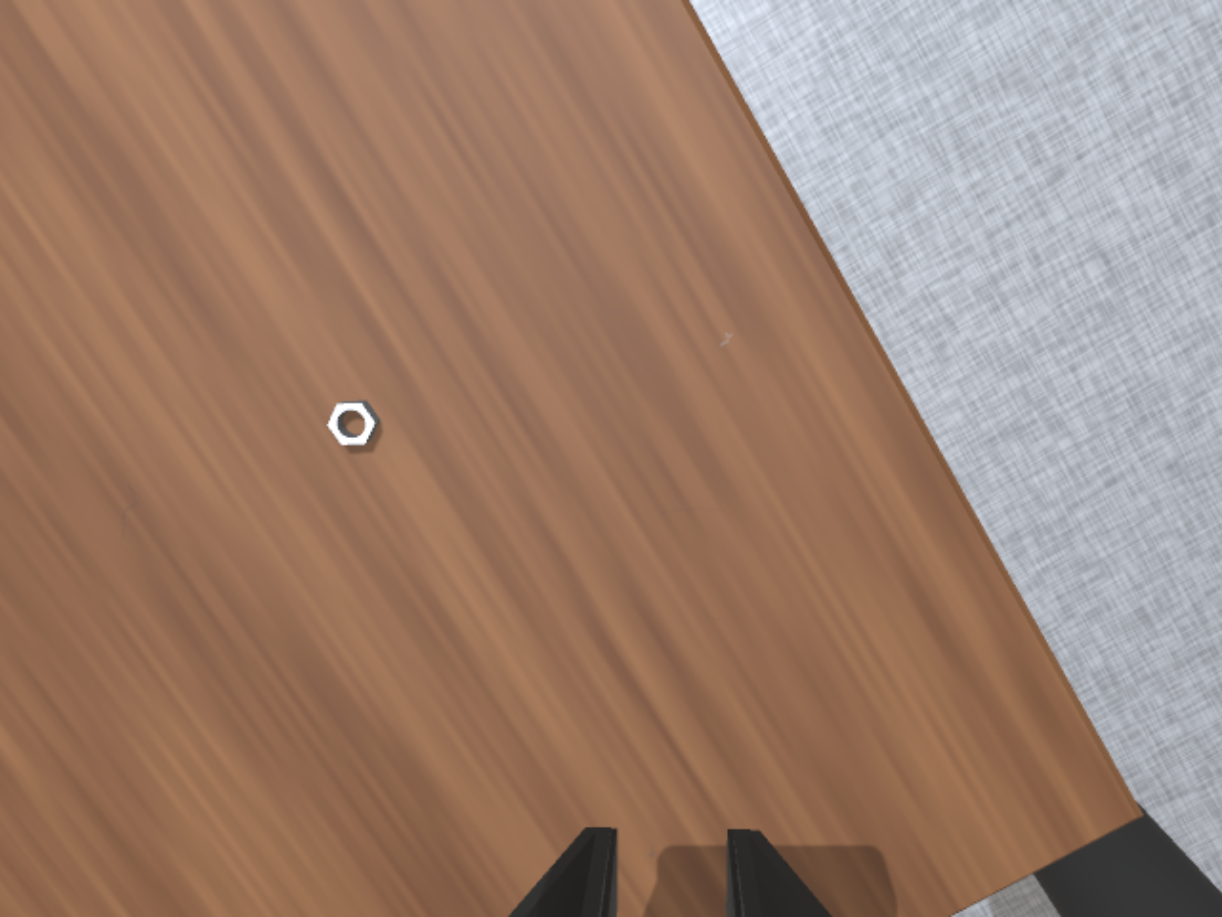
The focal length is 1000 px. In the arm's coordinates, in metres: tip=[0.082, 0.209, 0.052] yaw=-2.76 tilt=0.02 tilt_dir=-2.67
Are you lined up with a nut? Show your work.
Nut: at (344, 432)
Going straight down, the gripper lands at: (662, 598)
Error right in the image ≈ -0.075 m
Error up in the image ≈ 0.042 m
Image right, in the arm's axes = (cos(yaw), sin(yaw)) = (cos(-2.76), sin(-2.76)) = (-0.928, -0.372)
Image up, in the arm's axes = (-sin(yaw), cos(yaw)) = (0.372, -0.928)
Move = error right × image right + error up × image up = -0.075 × (-0.928, -0.372) + 0.042 × (0.372, -0.928) = (0.085, -0.011) m
Goal = tip + move = (0.082, 0.209) + (0.085, -0.011) = (0.167, 0.198) m
Length of the move = √(0.085² + (-0.011)²) = 0.086 m
Lined up (within 0.02 m)? 0.086 ≥ 0.02, so no
